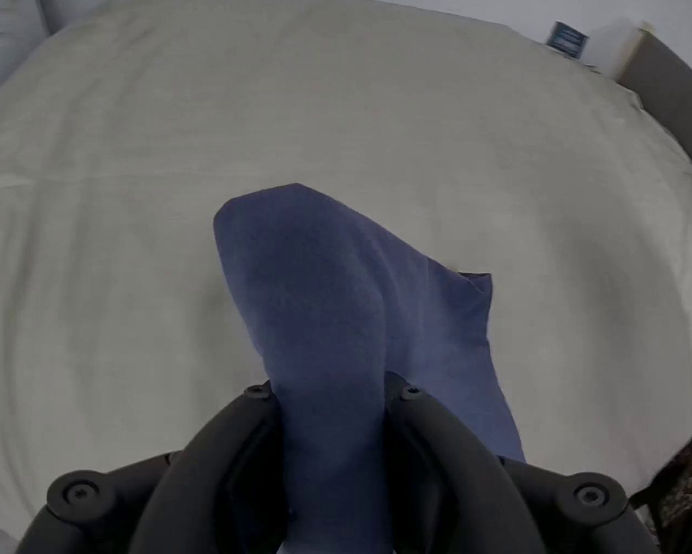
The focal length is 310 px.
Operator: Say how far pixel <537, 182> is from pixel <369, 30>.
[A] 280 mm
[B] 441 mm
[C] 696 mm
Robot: B
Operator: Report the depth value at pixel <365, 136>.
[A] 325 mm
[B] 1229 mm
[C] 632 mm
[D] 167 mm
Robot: A
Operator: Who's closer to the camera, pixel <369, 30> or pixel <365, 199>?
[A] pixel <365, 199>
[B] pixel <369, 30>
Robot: A
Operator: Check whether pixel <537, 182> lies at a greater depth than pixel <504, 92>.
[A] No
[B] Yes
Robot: A
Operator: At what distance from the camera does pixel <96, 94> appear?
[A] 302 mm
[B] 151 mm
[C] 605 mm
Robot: A
